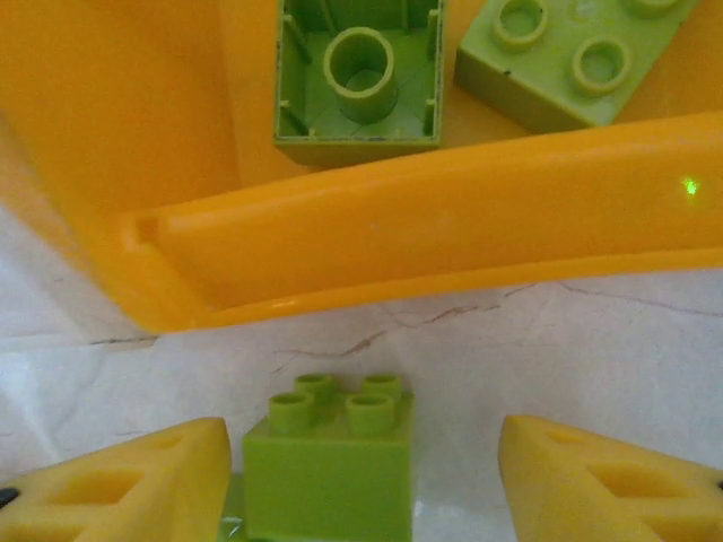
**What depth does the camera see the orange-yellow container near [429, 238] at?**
6.7 centimeters

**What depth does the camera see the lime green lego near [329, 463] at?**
8.1 centimeters

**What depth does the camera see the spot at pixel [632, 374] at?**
10.0 centimeters

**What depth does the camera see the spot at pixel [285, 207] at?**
6.4 centimeters

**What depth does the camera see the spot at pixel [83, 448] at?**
12.6 centimeters

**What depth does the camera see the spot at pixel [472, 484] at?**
10.7 centimeters

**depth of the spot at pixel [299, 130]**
9.5 centimeters

